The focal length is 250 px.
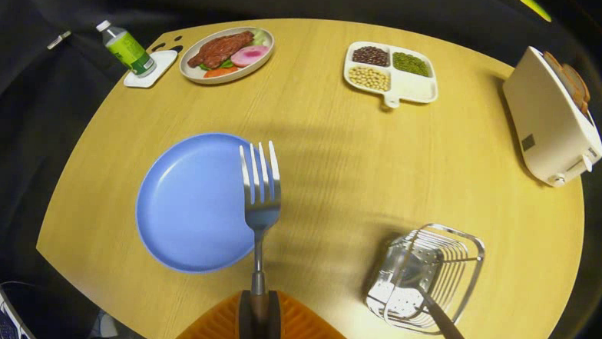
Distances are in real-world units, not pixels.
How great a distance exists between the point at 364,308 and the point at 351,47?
489mm

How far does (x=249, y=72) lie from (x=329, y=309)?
44.9 centimetres

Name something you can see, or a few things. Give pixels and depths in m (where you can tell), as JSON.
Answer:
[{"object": "blue plate", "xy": [183, 207], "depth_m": 0.318}, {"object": "wire cutlery holder", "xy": [431, 277]}]

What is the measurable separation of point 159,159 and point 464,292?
0.466 m

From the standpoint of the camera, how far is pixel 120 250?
0.298 meters

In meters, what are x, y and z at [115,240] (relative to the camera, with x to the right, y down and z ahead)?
(-0.294, 0.123, 0.307)

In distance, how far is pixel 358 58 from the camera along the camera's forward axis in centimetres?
41.8

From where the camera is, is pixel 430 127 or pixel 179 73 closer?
pixel 430 127

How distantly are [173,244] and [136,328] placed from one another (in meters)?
0.176

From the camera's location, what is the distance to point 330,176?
1.061ft

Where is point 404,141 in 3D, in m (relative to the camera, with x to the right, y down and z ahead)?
(0.148, -0.049, 0.337)

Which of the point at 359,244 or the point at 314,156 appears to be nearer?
the point at 359,244

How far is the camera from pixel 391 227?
0.283 m

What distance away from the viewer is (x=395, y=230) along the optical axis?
28.0 cm

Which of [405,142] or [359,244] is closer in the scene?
[359,244]

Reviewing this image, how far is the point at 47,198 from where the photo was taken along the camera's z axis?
0.594 metres

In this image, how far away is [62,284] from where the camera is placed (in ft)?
2.066

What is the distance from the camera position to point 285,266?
27.4 cm
